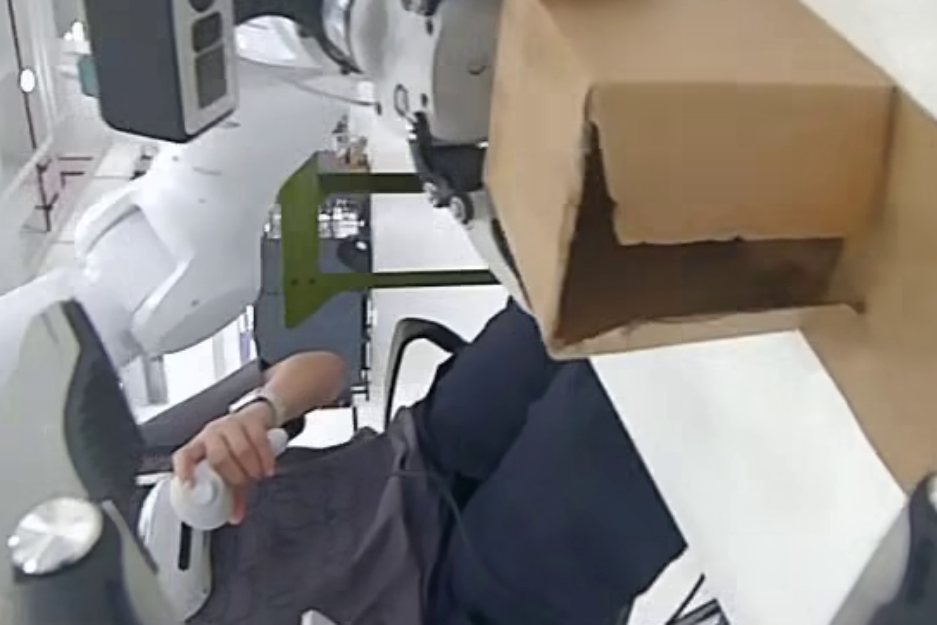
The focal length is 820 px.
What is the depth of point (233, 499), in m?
0.869
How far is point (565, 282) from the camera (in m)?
0.223
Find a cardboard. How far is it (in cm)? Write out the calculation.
Position in the image: (698, 163)
Opposite edges: (634, 348), (875, 65)
Size in pixels = √((875 − 634)² + (348 − 65)²) = 372 px
Real size ≈ 9.5 cm
Distance from the camera = focal length × real size / size in pixels = 820 × 9.5 / 372 = 20.9 cm
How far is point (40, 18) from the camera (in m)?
6.755
